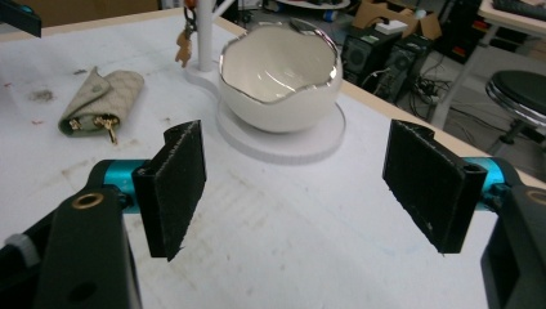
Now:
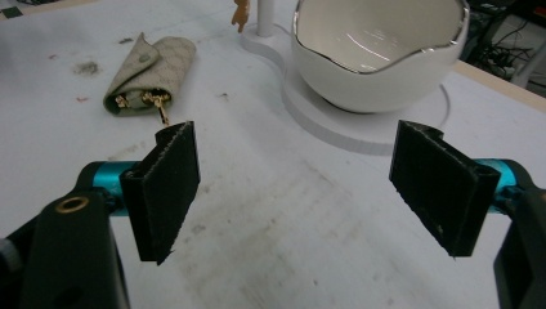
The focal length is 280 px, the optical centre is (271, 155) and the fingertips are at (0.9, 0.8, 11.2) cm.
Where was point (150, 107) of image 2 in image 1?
[100, 129]
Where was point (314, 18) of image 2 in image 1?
[241, 59]
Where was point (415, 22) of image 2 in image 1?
[313, 65]
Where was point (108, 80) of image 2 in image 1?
[63, 106]
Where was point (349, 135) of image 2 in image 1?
[264, 150]
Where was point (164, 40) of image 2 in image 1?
[115, 73]
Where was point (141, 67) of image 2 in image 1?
[93, 96]
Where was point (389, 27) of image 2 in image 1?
[296, 68]
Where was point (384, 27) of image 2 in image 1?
[293, 67]
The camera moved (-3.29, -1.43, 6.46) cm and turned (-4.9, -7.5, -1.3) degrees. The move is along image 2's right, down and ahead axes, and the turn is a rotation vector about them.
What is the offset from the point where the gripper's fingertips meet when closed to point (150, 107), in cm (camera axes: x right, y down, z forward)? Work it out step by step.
Match in image 1: (100, 129)
Lens distortion: small
Without the rotation = (100, 129) rotated by (4.9, 7.5, 1.3) degrees = (146, 104)
Shift in x = 146 - 150 = -4 px, too small to triangulate
Depth ≈ 25.4 cm
Right of the camera = (x - centre x) × depth / focal length = (150 - 271) × 25.4 / 280 = -11.0 cm
Down from the camera = (y - centre y) × depth / focal length = (107 - 155) × 25.4 / 280 = -4.4 cm
Offset = (right, down, depth) - fingertips = (-11.0, -4.4, 25.4) - (0.9, 0.8, 11.2) = (-11.9, -5.2, 14.2) cm
Between the fingers? no
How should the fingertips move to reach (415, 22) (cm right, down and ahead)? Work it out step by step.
Match in image 1: (313, 65)
Lens distortion: small
Without the rotation = (313, 65) rotated by (4.9, 7.5, 1.3) degrees = (356, 36)
Shift in x = 356 - 415 = -59 px
Pixels from centre = 356 - 271 = 85 px
Depth = (focal length × move right - pixels from centre × move ahead) / shift = (280 × (-3.29) - 85 × 6.46) / (-59) = (-921.2 - 549.1) / (-59) = -1470.3 / (-59) = 24.9 cm
Right of the camera = (x - centre x) × depth / focal length = (415 - 271) × 24.9 / 280 = 12.8 cm
Down from the camera = (y - centre y) × depth / focal length = (22 - 155) × 24.9 / 280 = -11.8 cm
Offset = (right, down, depth) - fingertips = (12.8, -11.8, 24.9) - (0.9, 0.8, 11.2) = (11.9, -12.6, 13.7) cm
Between the fingers? no
